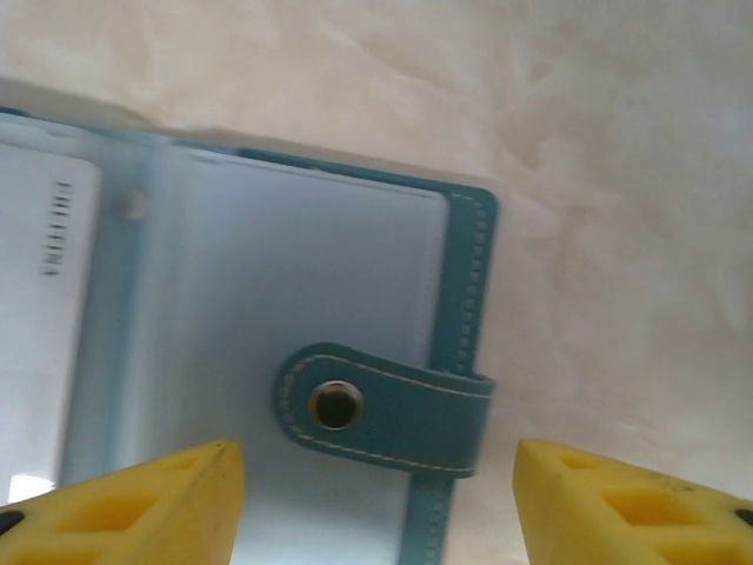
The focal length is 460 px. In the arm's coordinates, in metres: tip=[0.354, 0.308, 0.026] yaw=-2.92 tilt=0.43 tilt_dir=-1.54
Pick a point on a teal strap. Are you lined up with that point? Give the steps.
Teal strap: at (388, 406)
Spot straight below the gripper: (374, 442)
Gap right in the picture ≈ 0.003 m
Gap up in the picture ≈ 0.008 m
Picture right, in the arm's axes = (cos(yaw), sin(yaw)) = (cos(-2.92), sin(-2.92)) = (-0.976, -0.220)
Picture up, in the arm's axes = (-sin(yaw), cos(yaw)) = (0.220, -0.976)
Move = gap right * picture right + gap up * picture up = 0.003 * (-0.976, -0.220) + 0.008 * (0.220, -0.976) = (-0.001, -0.008) m
Goal = tip + move = (0.354, 0.308) + (-0.001, -0.008) = (0.353, 0.300) m
Distance to move = sqrt((-0.001)^2 + (-0.008)^2) = 0.008 m
Lined up (within 0.02 m)? 0.008 < 0.02, so yes
